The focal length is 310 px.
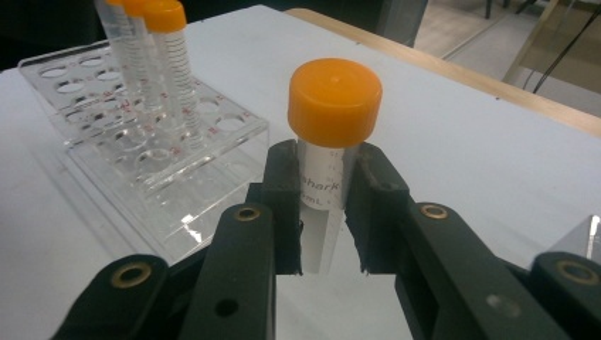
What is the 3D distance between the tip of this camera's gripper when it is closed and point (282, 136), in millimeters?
178

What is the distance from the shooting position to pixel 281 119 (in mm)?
303

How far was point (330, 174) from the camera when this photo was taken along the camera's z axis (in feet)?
0.263

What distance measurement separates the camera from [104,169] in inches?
9.41

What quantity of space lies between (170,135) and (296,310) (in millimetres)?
121

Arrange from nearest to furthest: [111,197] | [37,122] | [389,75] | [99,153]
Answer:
[99,153] < [111,197] < [37,122] < [389,75]

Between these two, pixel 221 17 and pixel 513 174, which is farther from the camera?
pixel 221 17

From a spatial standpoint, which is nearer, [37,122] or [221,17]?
[37,122]

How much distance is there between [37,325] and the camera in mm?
160

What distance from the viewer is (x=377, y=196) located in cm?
7.5

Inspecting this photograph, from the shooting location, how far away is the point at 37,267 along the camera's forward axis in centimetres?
18.1

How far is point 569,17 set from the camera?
112.2 cm

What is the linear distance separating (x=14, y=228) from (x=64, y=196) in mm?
32

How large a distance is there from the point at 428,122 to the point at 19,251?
0.346 meters

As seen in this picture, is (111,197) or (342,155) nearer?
(342,155)

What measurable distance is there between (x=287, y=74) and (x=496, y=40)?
284.0 cm

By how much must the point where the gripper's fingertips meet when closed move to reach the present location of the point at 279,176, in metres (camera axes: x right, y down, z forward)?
(-0.014, -0.005, -0.032)

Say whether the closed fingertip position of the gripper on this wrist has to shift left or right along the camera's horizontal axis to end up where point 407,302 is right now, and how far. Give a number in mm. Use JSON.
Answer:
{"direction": "right", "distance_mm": 17}

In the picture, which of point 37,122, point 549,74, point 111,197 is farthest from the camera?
point 549,74

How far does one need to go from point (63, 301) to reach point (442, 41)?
2.720 metres

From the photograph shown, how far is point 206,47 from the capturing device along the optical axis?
39.7 cm

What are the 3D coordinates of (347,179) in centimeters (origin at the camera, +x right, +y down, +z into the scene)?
(1.3, 0.3, 8.6)

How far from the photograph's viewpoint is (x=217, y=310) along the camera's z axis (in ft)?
0.158

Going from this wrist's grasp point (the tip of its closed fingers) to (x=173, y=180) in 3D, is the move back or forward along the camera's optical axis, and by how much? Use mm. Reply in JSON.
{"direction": "forward", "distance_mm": 32}

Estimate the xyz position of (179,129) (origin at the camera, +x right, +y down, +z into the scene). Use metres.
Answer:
(-0.068, -0.023, 0.172)

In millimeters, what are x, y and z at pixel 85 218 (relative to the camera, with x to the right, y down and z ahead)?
(-145, 33, 207)

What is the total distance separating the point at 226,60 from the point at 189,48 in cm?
5.6
